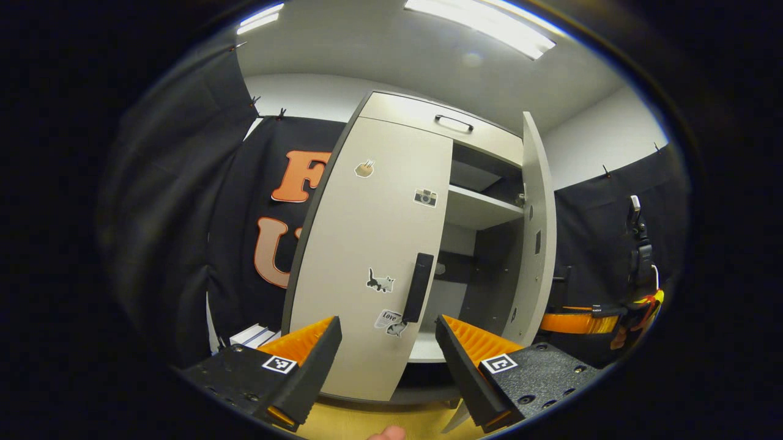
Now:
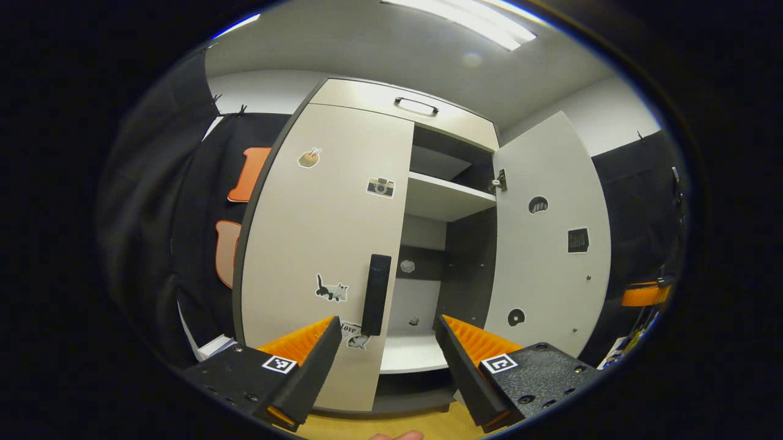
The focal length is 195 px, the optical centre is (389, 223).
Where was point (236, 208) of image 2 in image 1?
[280, 206]
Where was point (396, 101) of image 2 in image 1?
[436, 119]
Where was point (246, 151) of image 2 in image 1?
[288, 154]
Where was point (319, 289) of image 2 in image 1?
[370, 281]
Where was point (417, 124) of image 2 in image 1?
[455, 142]
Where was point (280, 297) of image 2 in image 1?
[333, 287]
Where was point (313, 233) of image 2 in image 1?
[368, 234]
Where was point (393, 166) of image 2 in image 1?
[436, 179]
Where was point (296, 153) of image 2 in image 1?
[353, 164]
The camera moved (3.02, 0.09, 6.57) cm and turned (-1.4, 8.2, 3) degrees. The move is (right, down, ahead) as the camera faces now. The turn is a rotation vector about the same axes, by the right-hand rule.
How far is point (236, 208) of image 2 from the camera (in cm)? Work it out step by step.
Match in image 1: (280, 206)
Lens distortion: too large to triangulate
Estimated depth ≈ 63.2 cm
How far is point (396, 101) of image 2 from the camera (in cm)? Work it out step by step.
Match in image 1: (436, 119)
Lens distortion: too large to triangulate
Estimated depth ≈ 40.9 cm
